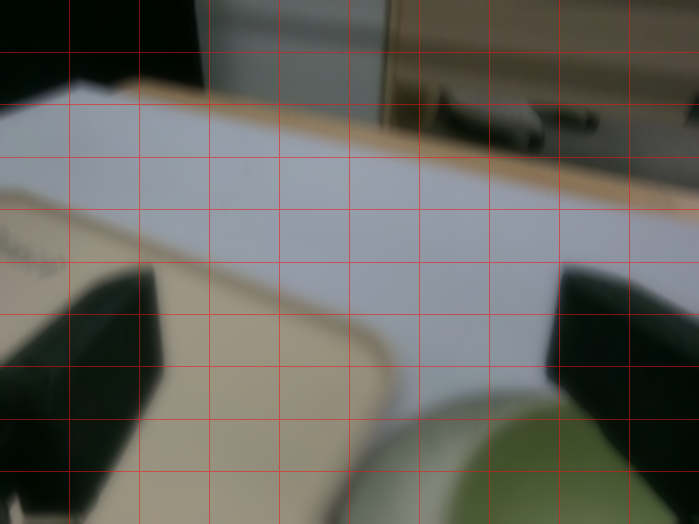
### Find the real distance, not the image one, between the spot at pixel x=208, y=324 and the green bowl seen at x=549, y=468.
19.1 cm

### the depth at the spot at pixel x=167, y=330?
27.4 cm

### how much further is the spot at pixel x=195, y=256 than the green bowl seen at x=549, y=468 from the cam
15.9 cm

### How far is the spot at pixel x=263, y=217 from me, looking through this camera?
37.5 cm

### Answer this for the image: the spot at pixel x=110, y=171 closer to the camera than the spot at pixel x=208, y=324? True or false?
false

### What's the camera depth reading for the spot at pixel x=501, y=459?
16.2 cm

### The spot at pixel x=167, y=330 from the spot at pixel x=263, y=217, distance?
13.3 cm

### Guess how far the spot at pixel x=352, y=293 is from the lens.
30.7 cm

